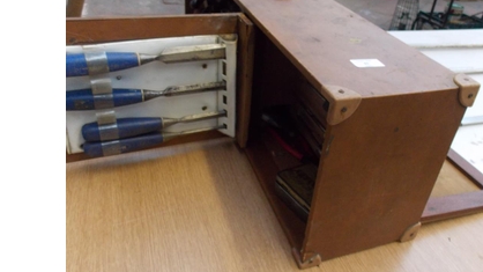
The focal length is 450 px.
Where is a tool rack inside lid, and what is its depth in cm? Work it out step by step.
Pixel: (151, 85)
Opposite edges: (66, 112), (237, 57)
Apparent size = √((237 - 66)² + (112 - 57)²) = 180 px
Real size ≈ 27.0 cm
Depth = focal length · real size / apparent size = 450 · 27.0 / 180 = 67.5 cm
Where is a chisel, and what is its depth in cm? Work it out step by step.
Pixel: (136, 59)
Opposite edges: (66, 67), (224, 50)
Apparent size = √((224 - 66)² + (67 - 50)²) = 159 px
Real size ≈ 22.0 cm
Depth = focal length · real size / apparent size = 450 · 22.0 / 159 = 62.3 cm
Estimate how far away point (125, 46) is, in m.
0.644
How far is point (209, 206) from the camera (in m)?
0.678
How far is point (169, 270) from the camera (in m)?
0.580
